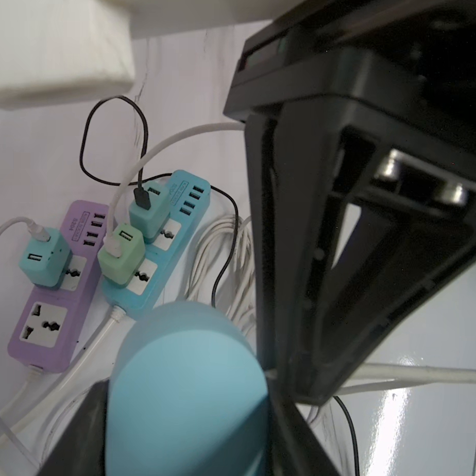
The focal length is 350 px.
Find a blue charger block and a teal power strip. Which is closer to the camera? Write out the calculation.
Blue charger block: at (186, 412), depth ≈ 7.5 cm
Teal power strip: at (135, 296), depth ≈ 32.7 cm
Depths: 7.5 < 32.7
Answer: blue charger block
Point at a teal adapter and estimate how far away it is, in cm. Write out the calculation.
Location: (149, 219)
Edges: (138, 229), (164, 185)
Apparent span = √((164 − 138)² + (229 − 185)²) = 51 px
True span ≈ 4.7 cm
Depth = focal length × true span / apparent span = 350 × 4.7 / 51 = 32.3 cm
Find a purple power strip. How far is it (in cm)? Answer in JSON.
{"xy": [52, 318], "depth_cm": 31.6}
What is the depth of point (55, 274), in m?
0.315
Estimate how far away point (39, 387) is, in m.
0.312
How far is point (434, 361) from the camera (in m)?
0.326
